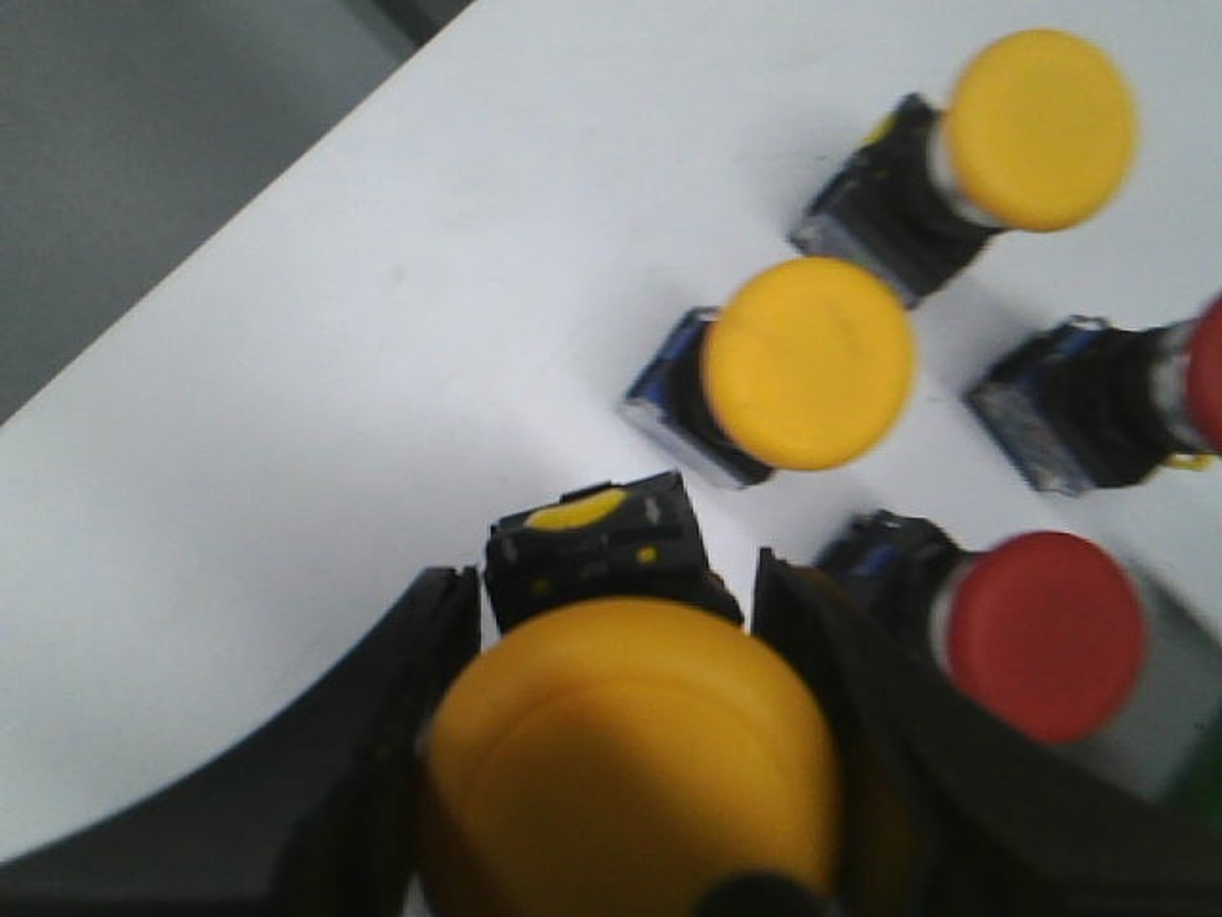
Prompt: What's the minimum gripper opening that fits around the yellow button at (1041, 115)?
Response: 3.6cm

